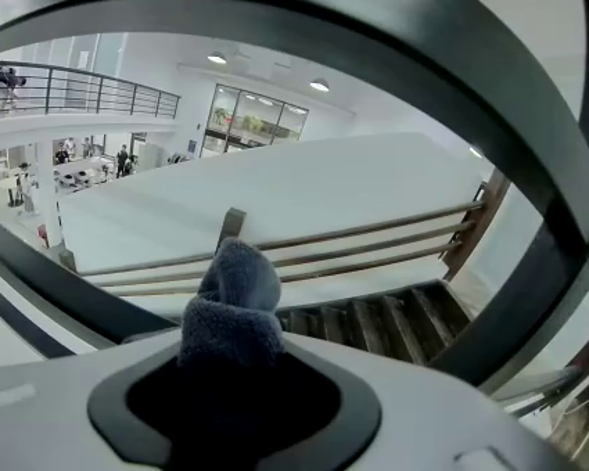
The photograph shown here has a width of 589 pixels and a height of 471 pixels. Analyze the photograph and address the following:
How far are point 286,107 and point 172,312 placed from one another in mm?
7145

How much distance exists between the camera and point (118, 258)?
68.30 inches

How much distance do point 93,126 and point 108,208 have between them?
3082 mm

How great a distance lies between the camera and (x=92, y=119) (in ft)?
8.303

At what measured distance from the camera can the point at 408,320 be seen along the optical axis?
5.238ft

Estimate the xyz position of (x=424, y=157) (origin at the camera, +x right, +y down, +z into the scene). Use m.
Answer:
(0.995, -0.564, 1.470)

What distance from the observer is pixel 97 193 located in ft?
4.725

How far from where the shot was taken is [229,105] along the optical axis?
6.407 m

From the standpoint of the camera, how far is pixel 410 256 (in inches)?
69.23

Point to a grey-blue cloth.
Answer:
(229, 297)

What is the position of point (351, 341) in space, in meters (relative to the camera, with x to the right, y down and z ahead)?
(0.469, 0.820, 1.583)

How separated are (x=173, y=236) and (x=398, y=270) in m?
1.990

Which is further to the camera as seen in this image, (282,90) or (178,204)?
(282,90)

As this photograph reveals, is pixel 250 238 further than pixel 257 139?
No

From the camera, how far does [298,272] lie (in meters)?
1.786

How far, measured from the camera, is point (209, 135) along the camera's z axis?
6774 millimetres

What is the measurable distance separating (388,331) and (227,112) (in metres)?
7.720

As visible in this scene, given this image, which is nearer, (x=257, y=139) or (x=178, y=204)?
(x=178, y=204)
